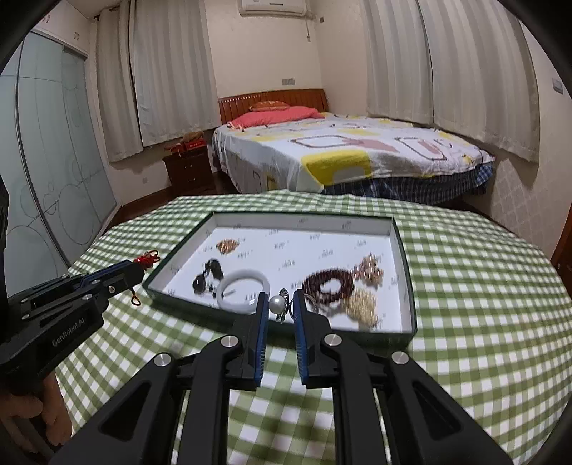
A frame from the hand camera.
Query: camera to the spot at pixel [163, 213] distance pls
(A) 76.7 centimeters
(B) 156.2 centimeters
(C) 53.7 centimeters
(D) 109.4 centimeters
Result: (C) 53.7 centimeters
Query: Which one's nearer, the spot at pixel [311, 359] or the spot at pixel [235, 109]?
(A) the spot at pixel [311, 359]
(B) the spot at pixel [235, 109]
Result: (A) the spot at pixel [311, 359]
Query: Relative to the spot at pixel [243, 326], how far back does the spot at pixel [217, 125] sit?
(A) 199.2 centimeters
(B) 372.6 centimeters
Result: (A) 199.2 centimeters
Query: Is the spot at pixel [146, 217] or is the spot at pixel [295, 370] the farther one from the camera?
(A) the spot at pixel [146, 217]
(B) the spot at pixel [295, 370]
Result: (A) the spot at pixel [146, 217]
Query: What is the true 3D distance from the spot at pixel [311, 359] to the spot at pixel [217, 125]?
(A) 126.9 centimeters
(B) 251.7 centimeters
Result: (B) 251.7 centimeters
Query: How far apart, point to point, are the spot at pixel [243, 326] and the spot at pixel [235, 109]?
(A) 72.0 centimeters
(B) 259.2 centimeters
(C) 136.7 centimeters
Result: (B) 259.2 centimeters
Query: Let me check the distance from the spot at pixel [146, 217] to the spot at pixel [163, 213].
(A) 15.9 centimeters
(B) 6.9 centimeters
(C) 10.4 centimeters
(D) 4.5 centimeters
Result: (B) 6.9 centimeters
